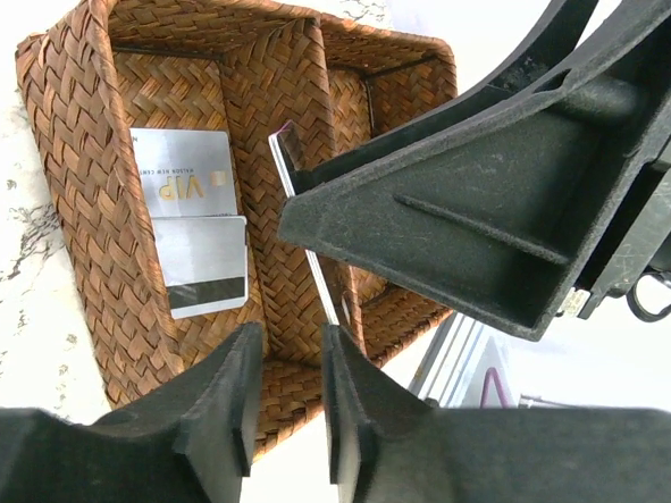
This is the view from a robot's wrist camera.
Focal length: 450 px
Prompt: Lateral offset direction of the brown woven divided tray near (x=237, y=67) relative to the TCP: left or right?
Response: left

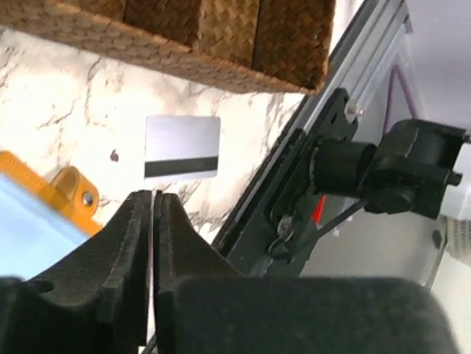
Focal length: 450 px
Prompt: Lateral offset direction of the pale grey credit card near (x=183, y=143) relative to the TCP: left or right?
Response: right

